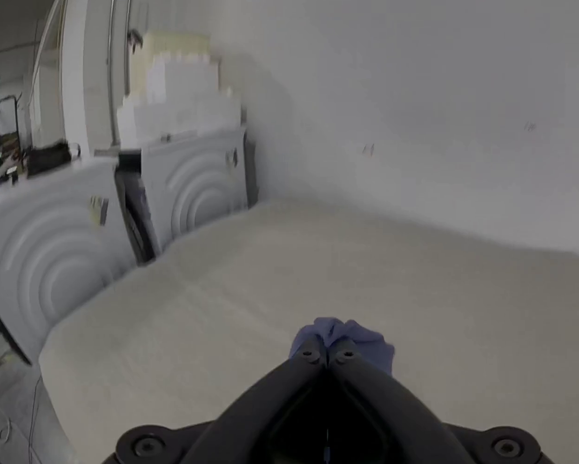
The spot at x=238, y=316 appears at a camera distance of 594 millimetres.
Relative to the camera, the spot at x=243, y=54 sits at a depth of 1198 millimetres.
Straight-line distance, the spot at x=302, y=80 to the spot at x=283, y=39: 245 millimetres.
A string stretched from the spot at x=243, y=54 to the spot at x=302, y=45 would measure 373 millimetres.
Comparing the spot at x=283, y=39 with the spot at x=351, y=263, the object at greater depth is the spot at x=283, y=39.
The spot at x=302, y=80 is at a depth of 1085 millimetres.
